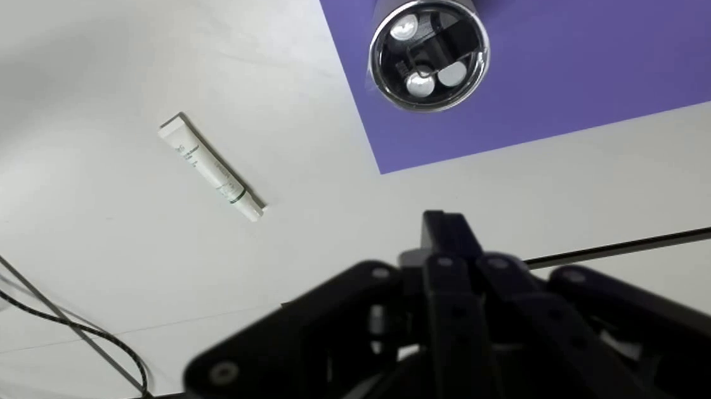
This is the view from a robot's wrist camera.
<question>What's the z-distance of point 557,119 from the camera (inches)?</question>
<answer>approx. 18.0 in</answer>
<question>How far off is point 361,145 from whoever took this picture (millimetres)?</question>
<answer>approx. 490 mm</answer>
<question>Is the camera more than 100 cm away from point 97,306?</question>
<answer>no</answer>
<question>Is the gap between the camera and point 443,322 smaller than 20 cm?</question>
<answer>yes</answer>
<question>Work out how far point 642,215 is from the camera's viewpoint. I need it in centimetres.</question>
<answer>approx. 52.5 cm</answer>
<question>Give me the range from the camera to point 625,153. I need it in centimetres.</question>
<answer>approx. 47.7 cm</answer>
